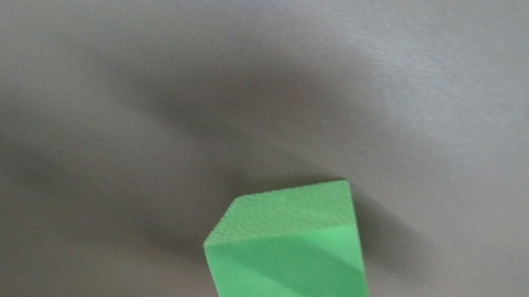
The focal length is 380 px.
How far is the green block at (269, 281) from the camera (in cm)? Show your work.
True size ≈ 5.8 cm
Opposite edges: (217, 290), (363, 265)
Apparent size = sqrt((363 - 217)^2 + (290 - 265)^2) = 148 px
Depth = focal length * true size / apparent size = 380 * 5.8 / 148 = 14.9 cm
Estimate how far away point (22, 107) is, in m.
0.20
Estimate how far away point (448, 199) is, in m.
0.20
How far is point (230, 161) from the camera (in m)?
0.20
